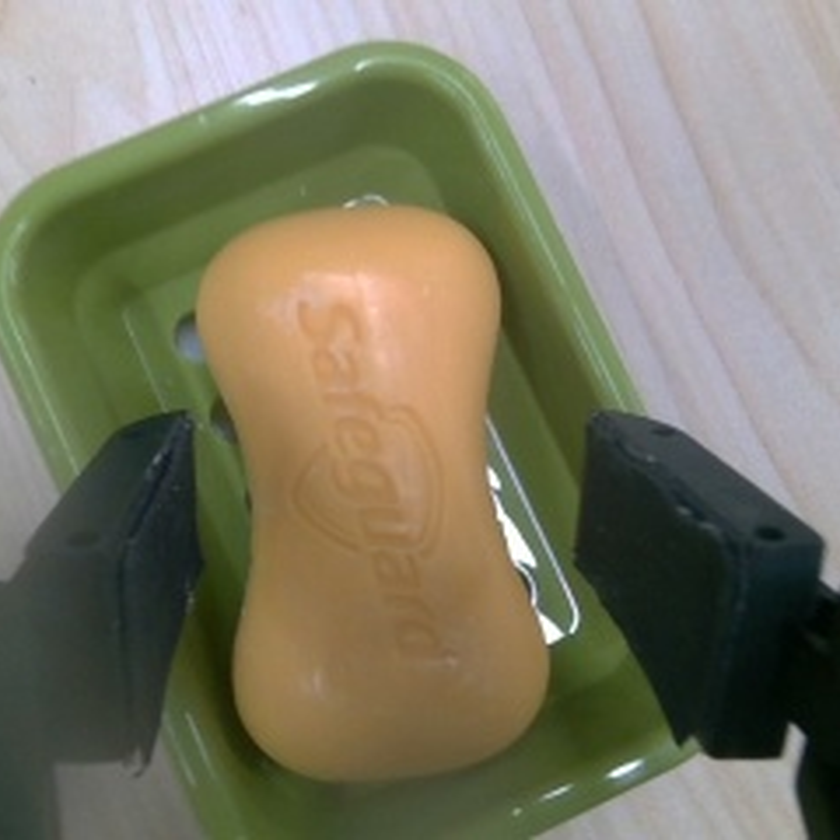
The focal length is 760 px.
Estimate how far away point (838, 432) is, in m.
0.159
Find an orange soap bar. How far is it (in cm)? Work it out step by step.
Location: (390, 652)
Opposite edges: (344, 212), (402, 776)
Apparent size = √((402 − 344)² + (776 − 212)²) = 567 px
True size ≈ 8.8 cm
Depth = focal length × true size / apparent size = 760 × 8.8 / 567 = 11.8 cm
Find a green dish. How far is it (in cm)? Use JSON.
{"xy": [372, 127], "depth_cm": 13.9}
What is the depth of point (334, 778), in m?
0.118
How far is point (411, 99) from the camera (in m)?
0.131
